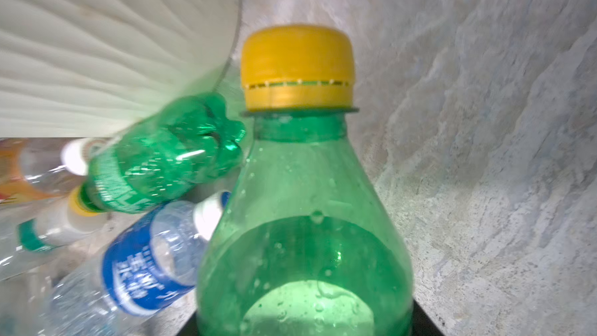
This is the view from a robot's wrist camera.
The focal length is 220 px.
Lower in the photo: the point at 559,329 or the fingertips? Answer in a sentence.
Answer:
In the photo, the point at 559,329 appears lower than the fingertips.
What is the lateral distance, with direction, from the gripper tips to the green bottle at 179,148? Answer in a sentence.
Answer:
My estimate is 7.9 centimetres to the left.
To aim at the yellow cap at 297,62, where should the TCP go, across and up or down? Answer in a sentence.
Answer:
Adjust 0.2 centimetres to the left and 8.0 centimetres up.
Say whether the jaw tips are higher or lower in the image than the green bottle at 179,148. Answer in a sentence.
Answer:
The jaw tips are lower in the image.
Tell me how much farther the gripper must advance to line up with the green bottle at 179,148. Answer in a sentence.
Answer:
That'd be 6.6 centimetres.
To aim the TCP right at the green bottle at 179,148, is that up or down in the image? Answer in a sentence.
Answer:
Nudge it up.
